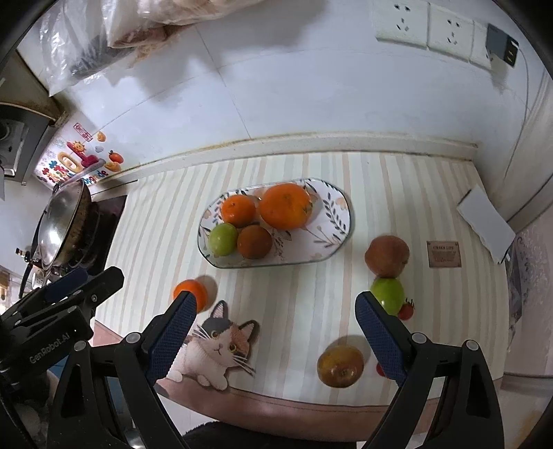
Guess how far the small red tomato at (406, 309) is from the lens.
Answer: 25.5cm.
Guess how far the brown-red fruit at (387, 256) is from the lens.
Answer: 26.3cm.
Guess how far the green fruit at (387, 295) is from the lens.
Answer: 25.1cm.
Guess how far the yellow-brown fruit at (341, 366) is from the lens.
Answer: 22.2cm.
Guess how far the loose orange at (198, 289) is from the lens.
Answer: 33.6cm.
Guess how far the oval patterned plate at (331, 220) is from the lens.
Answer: 35.5cm.
